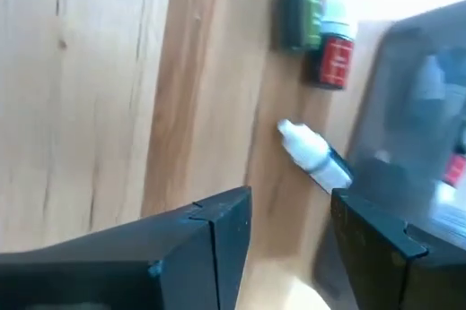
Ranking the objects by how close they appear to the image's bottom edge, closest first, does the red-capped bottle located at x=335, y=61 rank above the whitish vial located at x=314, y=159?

no

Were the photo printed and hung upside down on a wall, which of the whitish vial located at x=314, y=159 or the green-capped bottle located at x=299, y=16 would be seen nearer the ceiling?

the whitish vial

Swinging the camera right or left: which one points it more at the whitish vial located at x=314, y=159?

right

